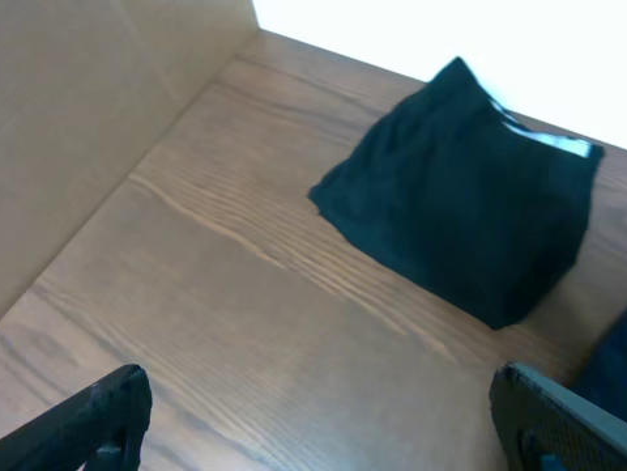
pixel (112, 403) distance from viewpoint: 0.081 metres
pixel (246, 397) depth from viewpoint: 0.464 metres
pixel (260, 272) camera range: 0.528 metres
camera range to pixel (32, 249): 0.551 metres
depth at pixel (431, 158): 0.520 metres
pixel (412, 365) range from camera: 0.454 metres
